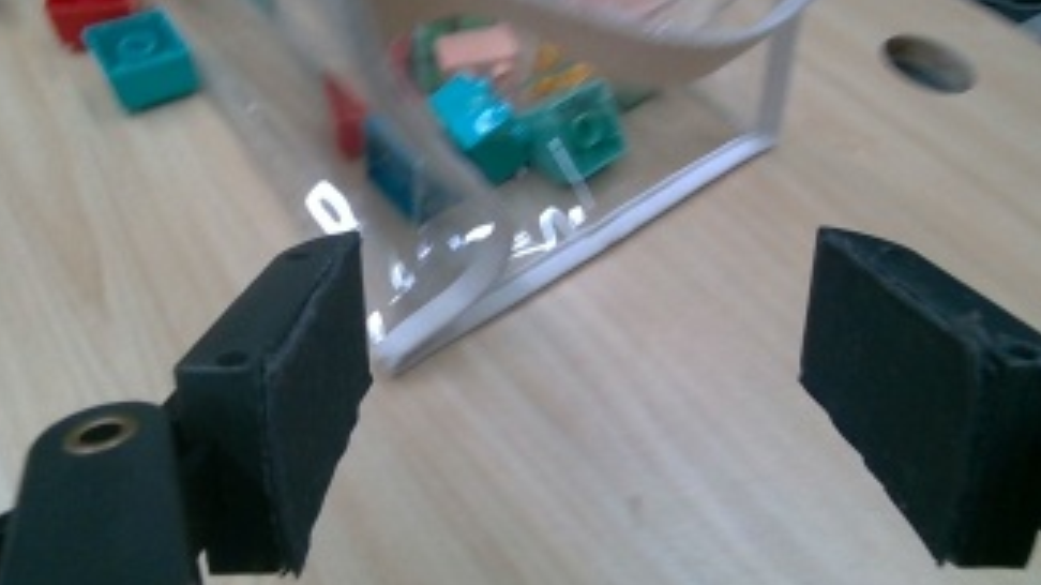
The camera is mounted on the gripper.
(1) Which vertical line of a 3x3 composition grid lies closer to the teal block at pixel (x=136, y=43): right or left?
Solution: Left
(2) Suppose the teal block at pixel (x=136, y=43) gets nudged to the left in the picture; would it end up more centred?
Solution: No
